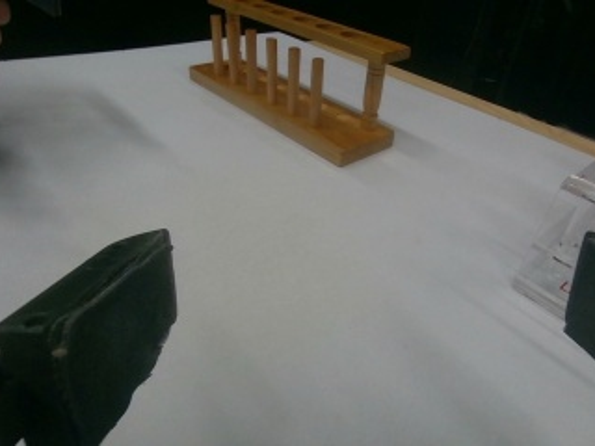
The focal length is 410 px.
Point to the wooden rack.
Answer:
[298,84]

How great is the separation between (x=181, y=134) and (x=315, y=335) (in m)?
0.235

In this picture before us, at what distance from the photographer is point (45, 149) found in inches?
12.78

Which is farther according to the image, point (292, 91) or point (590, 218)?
point (292, 91)

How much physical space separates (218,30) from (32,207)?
0.809 ft

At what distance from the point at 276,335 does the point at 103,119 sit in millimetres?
280

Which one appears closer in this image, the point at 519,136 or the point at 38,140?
the point at 38,140

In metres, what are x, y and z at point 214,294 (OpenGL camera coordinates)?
(-0.042, -0.037, -0.213)

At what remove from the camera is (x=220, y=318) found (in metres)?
0.201

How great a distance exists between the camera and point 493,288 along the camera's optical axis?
223 millimetres

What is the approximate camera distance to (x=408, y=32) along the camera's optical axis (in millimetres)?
1503

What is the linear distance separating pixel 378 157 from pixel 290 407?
0.763 feet

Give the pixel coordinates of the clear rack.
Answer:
[577,251]

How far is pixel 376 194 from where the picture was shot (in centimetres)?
29.5

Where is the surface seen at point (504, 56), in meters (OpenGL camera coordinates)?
(0.812, 0.651, -1.513)

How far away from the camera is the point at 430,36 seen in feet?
4.812

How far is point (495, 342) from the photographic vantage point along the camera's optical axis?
0.193m

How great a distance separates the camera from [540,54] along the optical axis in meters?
1.616

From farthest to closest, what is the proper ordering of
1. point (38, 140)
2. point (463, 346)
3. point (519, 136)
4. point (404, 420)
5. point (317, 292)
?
point (519, 136)
point (38, 140)
point (317, 292)
point (463, 346)
point (404, 420)
